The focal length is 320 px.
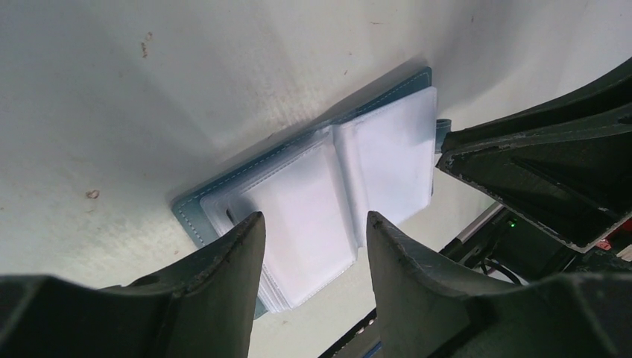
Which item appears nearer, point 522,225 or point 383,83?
point 383,83

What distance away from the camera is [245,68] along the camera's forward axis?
12.8 centimetres

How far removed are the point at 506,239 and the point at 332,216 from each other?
28.2cm

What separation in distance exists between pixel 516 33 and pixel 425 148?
0.11 meters

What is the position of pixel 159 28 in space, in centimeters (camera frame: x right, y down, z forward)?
(-5.3, -5.1, 10.6)

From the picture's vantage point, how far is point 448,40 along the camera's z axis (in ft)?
0.62

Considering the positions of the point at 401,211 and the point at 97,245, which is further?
the point at 401,211

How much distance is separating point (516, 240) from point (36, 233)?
0.41 m

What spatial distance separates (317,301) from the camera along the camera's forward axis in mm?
246

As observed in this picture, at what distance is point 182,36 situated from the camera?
11.1cm

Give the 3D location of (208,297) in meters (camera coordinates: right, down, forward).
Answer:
(-0.025, 0.027, 0.072)

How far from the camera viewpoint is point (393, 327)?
94 millimetres

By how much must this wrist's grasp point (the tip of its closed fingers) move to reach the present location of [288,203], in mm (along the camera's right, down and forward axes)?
(-13, -6, 11)

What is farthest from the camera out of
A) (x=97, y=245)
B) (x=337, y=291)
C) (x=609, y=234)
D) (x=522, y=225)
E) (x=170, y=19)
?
(x=522, y=225)

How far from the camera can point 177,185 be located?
136mm

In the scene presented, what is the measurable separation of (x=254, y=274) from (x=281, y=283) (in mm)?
63

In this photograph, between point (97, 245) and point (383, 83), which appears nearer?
point (97, 245)

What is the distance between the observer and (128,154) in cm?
11.9

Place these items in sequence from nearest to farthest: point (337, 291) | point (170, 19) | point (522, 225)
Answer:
point (170, 19) → point (337, 291) → point (522, 225)

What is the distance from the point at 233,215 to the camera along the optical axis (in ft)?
0.49

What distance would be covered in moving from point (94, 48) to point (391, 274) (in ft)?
0.38

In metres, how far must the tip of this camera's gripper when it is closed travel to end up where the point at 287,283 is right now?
0.06

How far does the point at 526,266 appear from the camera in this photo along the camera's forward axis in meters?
0.35

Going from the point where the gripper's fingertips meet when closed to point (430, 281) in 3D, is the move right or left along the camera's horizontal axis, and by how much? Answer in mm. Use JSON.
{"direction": "right", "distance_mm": 26}

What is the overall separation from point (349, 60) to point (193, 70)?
0.07 meters

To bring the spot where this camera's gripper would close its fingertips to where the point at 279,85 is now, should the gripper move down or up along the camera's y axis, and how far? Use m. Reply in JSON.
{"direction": "up", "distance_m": 0.059}

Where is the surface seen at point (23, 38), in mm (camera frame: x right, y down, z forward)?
(-83, -40, 89)
